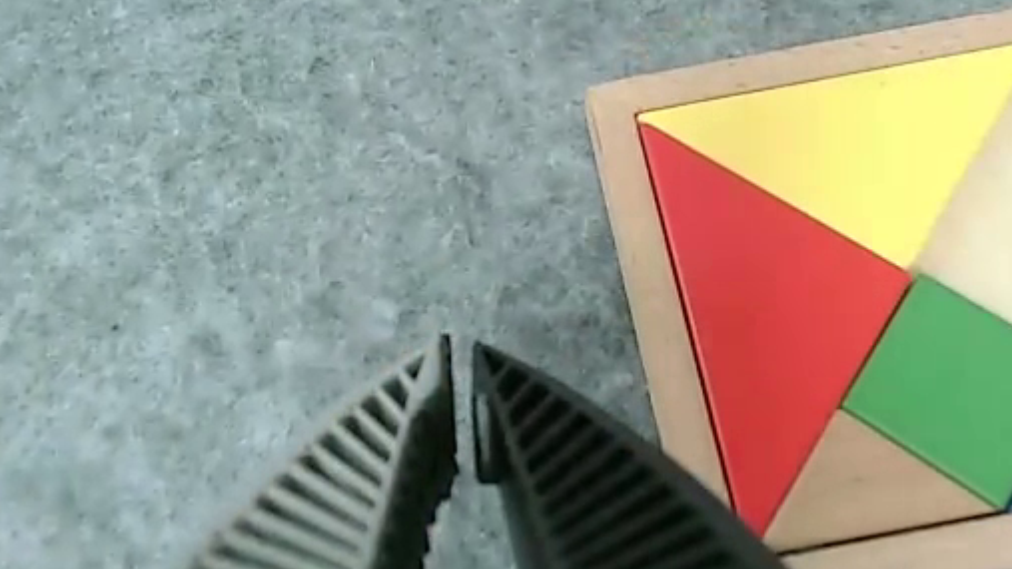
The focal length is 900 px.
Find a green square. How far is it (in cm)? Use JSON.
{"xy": [959, 386], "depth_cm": 17.8}
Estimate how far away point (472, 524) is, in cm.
17.1
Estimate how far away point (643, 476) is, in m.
0.099
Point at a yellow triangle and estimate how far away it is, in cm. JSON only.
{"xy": [853, 160], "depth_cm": 19.3}
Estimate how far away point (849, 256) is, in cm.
18.6
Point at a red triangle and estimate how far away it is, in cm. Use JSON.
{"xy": [773, 300], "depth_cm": 18.3}
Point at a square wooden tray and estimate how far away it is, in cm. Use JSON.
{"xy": [813, 72], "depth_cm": 19.7}
